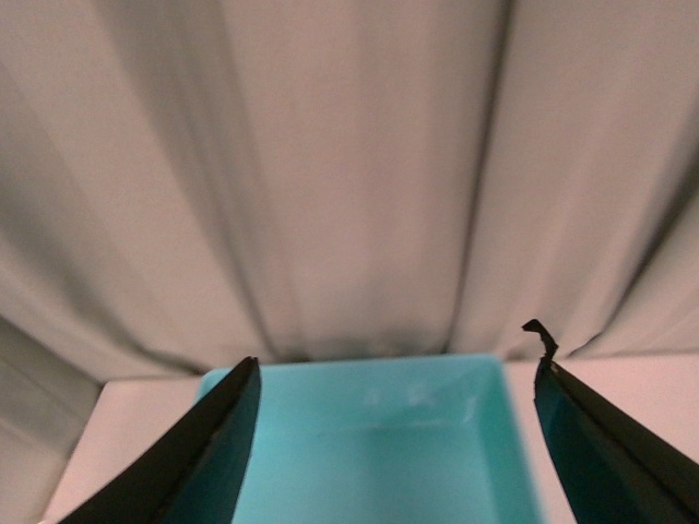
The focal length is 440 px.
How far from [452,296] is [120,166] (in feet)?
0.806

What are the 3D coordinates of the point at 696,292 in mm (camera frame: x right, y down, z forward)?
(279, 19, 346)

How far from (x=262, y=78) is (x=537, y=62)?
12.5 cm

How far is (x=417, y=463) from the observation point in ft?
1.256

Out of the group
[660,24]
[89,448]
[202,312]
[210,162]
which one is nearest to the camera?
[660,24]

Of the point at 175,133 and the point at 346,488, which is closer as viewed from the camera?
the point at 175,133

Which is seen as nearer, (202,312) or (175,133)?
(175,133)

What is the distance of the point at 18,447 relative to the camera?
37.8cm

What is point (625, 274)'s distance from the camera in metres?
0.332

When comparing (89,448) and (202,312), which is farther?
(89,448)

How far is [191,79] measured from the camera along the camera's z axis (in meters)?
0.205

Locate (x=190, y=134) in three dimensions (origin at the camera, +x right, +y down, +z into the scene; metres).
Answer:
(-0.082, -0.069, 0.225)

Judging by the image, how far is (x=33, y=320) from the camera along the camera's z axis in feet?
1.115

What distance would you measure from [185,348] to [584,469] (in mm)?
361

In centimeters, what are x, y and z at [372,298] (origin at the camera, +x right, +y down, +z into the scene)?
(1.8, 2.3, 33.6)

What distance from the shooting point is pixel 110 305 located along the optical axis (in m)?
0.345

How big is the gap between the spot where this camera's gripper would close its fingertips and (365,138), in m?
0.153

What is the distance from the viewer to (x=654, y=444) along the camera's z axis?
0.235ft

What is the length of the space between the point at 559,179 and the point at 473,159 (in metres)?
0.051

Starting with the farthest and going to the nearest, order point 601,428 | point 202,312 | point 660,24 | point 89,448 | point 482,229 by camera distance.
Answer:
point 89,448, point 202,312, point 482,229, point 660,24, point 601,428

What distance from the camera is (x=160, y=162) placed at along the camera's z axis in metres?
0.228

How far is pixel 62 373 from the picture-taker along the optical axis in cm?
42.7

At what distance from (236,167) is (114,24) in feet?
0.277

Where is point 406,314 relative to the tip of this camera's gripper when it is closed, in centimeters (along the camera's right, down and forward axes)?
(3.8, 1.7, 25.6)

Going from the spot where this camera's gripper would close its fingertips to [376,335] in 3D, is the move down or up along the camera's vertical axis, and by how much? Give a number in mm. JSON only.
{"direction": "down", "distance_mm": 37}

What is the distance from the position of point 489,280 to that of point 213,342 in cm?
23.2

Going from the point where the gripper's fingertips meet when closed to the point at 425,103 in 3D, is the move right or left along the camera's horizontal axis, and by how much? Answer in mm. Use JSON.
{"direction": "right", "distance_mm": 29}
